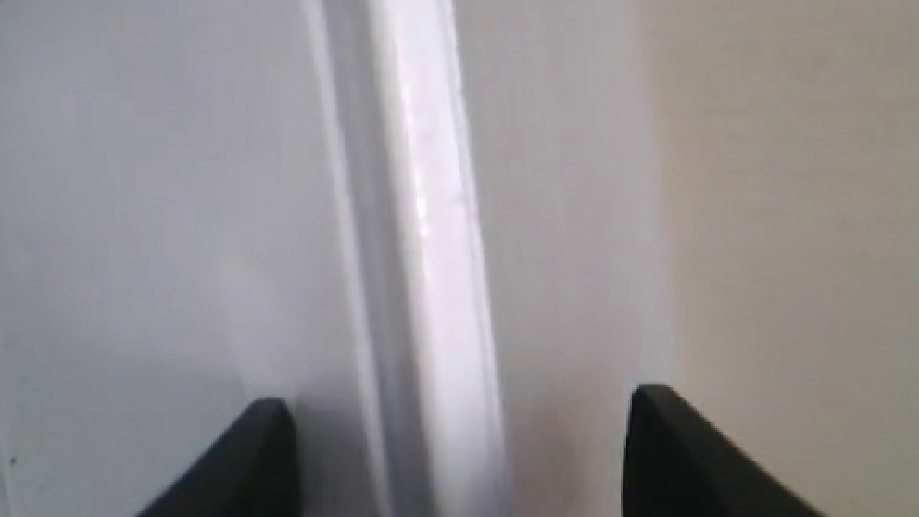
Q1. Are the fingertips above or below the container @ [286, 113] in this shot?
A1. The fingertips appear below the container @ [286, 113] in the shot.

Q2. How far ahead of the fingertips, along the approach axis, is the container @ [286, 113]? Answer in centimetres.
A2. About 0.9 centimetres.

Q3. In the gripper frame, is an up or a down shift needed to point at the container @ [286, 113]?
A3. Move the gripper up.

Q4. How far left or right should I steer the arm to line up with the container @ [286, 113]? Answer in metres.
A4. Maybe 0.021 metres to the left.

